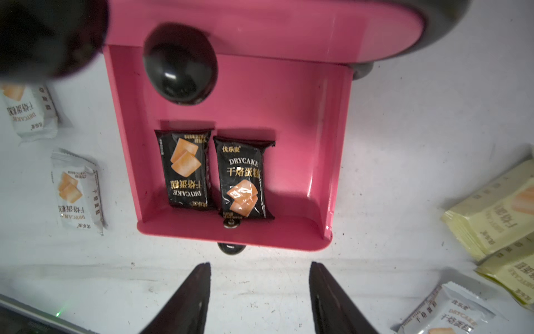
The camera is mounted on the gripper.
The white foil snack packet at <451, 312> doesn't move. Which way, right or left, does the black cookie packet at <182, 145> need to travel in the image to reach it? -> right
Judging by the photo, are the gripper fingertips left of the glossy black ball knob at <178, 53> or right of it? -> right
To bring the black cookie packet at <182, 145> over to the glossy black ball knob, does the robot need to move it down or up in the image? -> up
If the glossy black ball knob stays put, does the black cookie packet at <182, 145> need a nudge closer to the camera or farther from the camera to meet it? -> closer
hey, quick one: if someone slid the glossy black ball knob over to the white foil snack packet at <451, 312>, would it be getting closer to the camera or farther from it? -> farther
